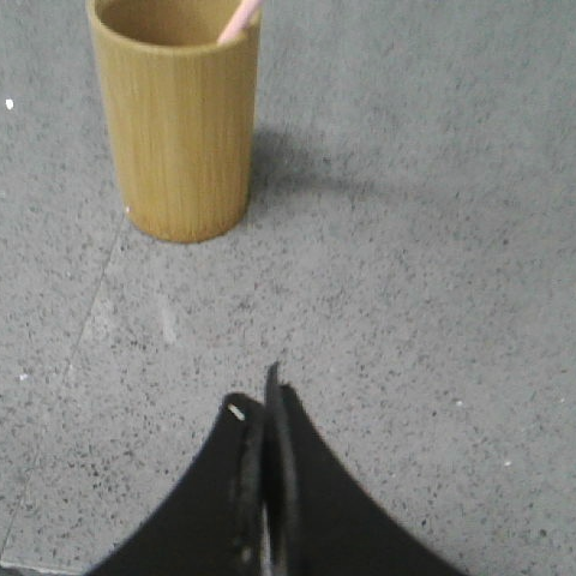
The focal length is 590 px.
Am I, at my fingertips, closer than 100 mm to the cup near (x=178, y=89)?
No
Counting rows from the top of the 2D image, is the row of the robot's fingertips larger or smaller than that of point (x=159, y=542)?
The row number is smaller for the robot's fingertips.
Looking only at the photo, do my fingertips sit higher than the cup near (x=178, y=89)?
No.
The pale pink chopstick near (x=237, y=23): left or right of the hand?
Measured against the claw, the pale pink chopstick near (x=237, y=23) lies left.
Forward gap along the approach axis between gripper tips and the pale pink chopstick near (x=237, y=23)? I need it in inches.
The along-axis distance from the fingertips to the pale pink chopstick near (x=237, y=23) works out to 7.5 in.
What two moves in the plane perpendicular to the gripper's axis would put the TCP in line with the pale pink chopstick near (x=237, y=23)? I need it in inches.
The alignment correction needed for the pale pink chopstick near (x=237, y=23) in gripper coordinates is 0.4 in left and 3.3 in up.
